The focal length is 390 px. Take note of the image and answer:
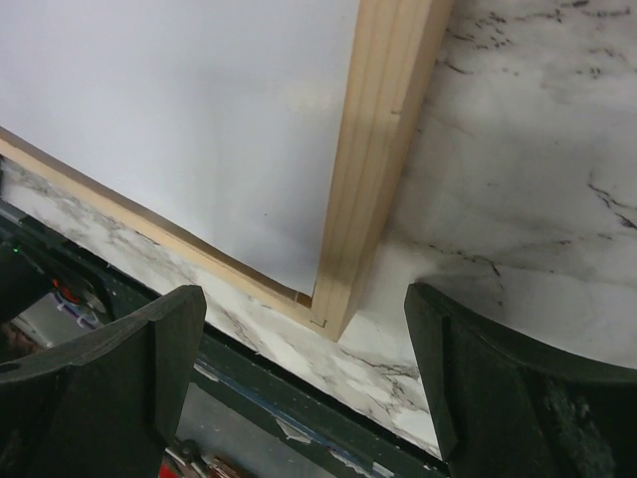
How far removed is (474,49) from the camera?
9.0 cm

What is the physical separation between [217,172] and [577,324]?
0.439 ft

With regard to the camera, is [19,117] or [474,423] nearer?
[474,423]

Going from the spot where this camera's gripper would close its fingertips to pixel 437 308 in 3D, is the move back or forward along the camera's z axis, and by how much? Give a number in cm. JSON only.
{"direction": "back", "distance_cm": 3.5}

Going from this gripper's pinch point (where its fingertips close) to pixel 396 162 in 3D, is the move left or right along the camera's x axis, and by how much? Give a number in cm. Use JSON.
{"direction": "right", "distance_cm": 2.7}

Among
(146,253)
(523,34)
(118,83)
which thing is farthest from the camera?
(146,253)

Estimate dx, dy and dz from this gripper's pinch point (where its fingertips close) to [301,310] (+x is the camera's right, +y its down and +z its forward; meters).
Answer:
(-0.002, 0.009, 0.014)

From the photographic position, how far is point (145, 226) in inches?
7.41

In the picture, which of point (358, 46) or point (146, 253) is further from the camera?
point (146, 253)

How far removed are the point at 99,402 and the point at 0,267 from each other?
1.261 feet

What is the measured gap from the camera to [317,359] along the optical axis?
23.1 cm

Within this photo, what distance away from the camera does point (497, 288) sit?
13.0 centimetres

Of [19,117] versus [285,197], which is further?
[19,117]

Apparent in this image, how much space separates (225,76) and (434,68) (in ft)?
0.212

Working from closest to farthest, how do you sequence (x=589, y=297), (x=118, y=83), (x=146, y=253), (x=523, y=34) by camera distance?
(x=523, y=34)
(x=589, y=297)
(x=118, y=83)
(x=146, y=253)

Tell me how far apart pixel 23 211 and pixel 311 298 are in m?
0.359

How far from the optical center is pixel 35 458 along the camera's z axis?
6.4 cm

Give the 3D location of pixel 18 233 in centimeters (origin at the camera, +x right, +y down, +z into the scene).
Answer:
(-30.5, -0.8, 38.8)

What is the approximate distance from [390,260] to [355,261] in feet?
0.085

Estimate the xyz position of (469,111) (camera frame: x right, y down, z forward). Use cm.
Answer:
(3.8, -3.3, 10.0)

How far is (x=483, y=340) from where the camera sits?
0.288 feet

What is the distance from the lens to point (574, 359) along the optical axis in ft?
0.248

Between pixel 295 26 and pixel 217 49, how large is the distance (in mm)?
30

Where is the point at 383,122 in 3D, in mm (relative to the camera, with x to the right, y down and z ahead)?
(15, -28, 92)

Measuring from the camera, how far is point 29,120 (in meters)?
0.201

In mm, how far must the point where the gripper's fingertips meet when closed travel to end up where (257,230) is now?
31

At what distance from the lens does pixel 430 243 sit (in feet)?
0.435
